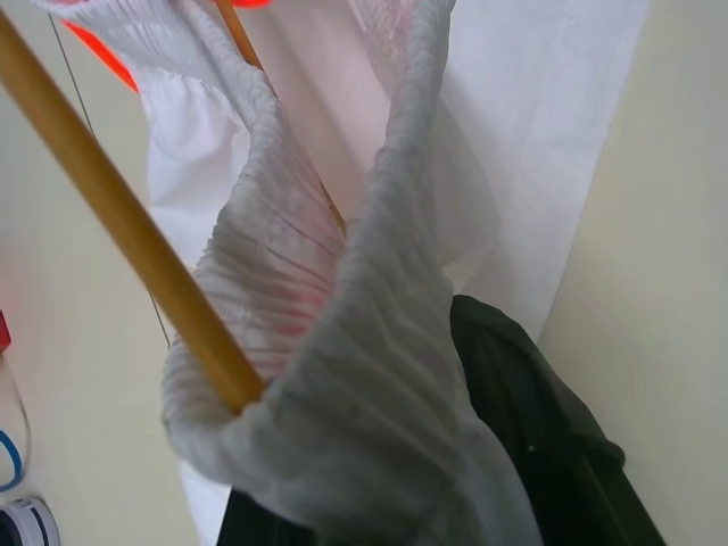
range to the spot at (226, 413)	2.5 in
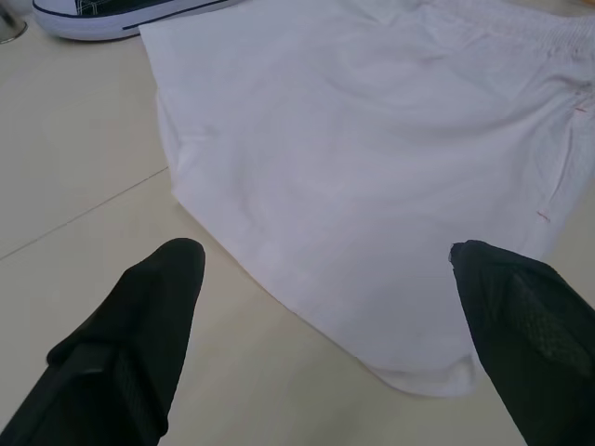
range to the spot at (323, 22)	15.8 in
